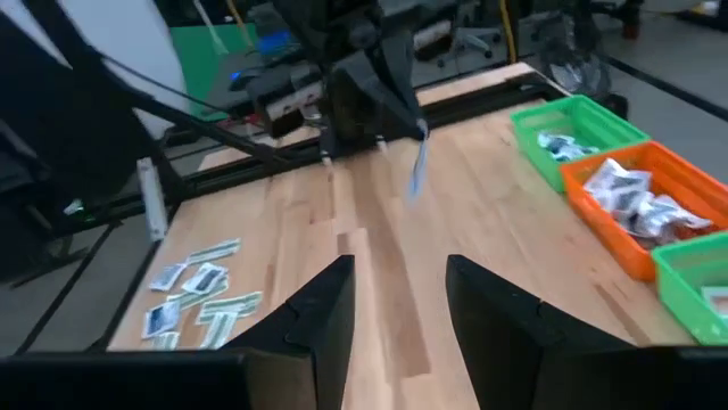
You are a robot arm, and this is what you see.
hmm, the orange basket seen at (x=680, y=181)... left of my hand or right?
Right

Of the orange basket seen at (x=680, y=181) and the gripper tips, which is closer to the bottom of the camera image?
The gripper tips

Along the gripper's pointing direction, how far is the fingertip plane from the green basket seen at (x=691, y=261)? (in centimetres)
18.4cm

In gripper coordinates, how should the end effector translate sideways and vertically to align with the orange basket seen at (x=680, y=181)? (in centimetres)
Right by 32.2cm, down by 5.9cm

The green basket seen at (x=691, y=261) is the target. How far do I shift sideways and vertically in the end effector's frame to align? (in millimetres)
Right by 267mm, down by 102mm

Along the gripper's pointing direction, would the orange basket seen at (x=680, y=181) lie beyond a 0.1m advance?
Yes

